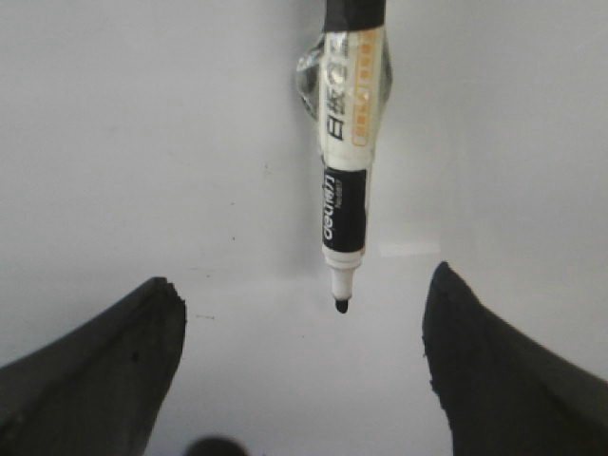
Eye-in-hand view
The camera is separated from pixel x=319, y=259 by 189 mm.
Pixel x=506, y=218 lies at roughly 186 mm from the camera.
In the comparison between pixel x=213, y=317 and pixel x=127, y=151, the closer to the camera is pixel x=127, y=151.
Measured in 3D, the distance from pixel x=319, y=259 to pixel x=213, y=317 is 53 mm.
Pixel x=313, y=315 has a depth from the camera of 204 mm.
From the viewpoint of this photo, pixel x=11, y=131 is 152 mm away.
